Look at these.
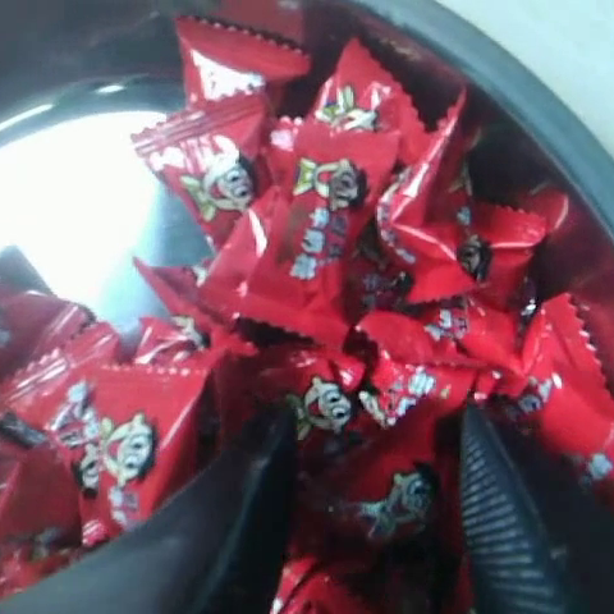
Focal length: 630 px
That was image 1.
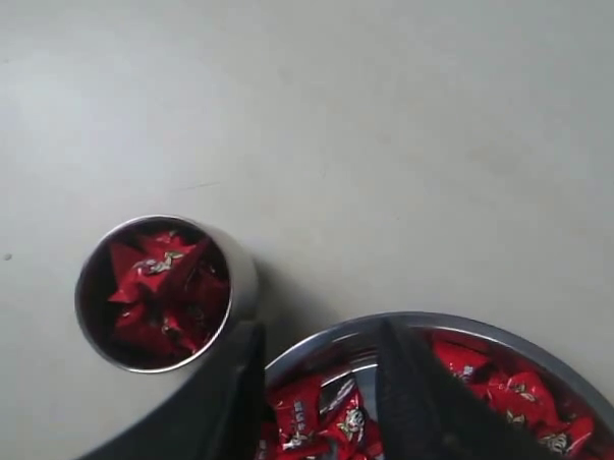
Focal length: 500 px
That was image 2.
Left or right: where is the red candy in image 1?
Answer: left
